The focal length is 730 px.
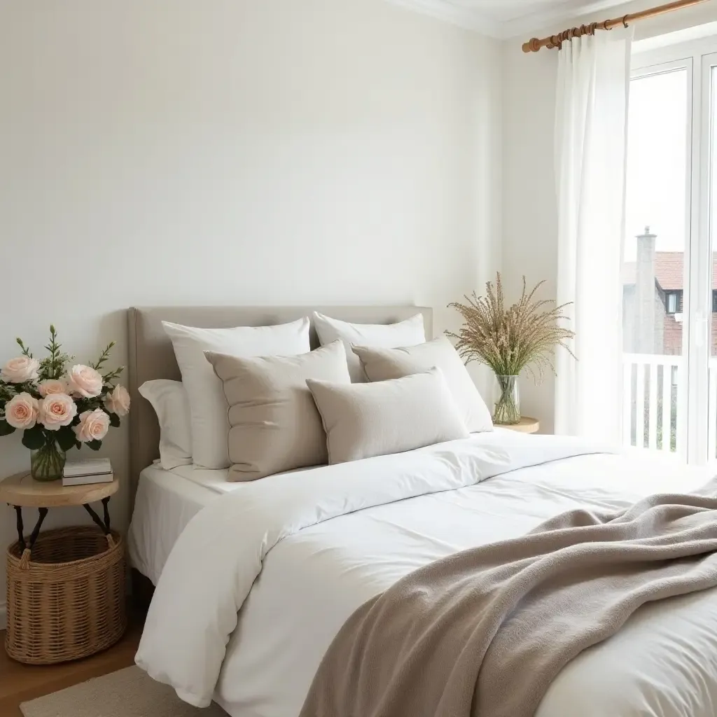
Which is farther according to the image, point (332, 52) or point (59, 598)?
point (332, 52)

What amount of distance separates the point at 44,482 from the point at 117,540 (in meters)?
0.34

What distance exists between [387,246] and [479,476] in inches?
65.0

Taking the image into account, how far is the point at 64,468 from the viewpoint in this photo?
8.05 ft

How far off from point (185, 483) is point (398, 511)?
871mm

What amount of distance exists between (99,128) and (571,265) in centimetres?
243

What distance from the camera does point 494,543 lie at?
1.63 metres

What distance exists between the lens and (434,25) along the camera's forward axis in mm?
3889

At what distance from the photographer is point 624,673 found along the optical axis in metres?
1.24

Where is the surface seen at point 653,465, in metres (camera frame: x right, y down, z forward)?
(1.06, 0.39, 2.63)

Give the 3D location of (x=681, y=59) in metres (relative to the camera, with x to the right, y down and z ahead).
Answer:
(1.63, -1.51, 3.69)

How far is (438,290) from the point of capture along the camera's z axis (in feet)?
13.2

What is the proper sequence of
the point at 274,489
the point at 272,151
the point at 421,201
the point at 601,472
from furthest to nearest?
the point at 421,201
the point at 272,151
the point at 601,472
the point at 274,489

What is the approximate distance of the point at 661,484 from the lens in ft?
7.80

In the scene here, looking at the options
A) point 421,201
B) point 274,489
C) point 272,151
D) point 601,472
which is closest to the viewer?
point 274,489

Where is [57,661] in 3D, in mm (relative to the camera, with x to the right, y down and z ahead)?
(-993, 998, 2412)

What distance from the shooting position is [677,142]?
148 inches

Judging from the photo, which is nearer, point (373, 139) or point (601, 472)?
point (601, 472)

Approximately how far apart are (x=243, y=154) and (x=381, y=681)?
2358 mm

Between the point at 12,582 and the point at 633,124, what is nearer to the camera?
the point at 12,582

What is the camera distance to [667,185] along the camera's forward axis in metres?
3.81

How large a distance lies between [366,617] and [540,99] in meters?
3.38

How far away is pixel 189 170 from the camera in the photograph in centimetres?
299
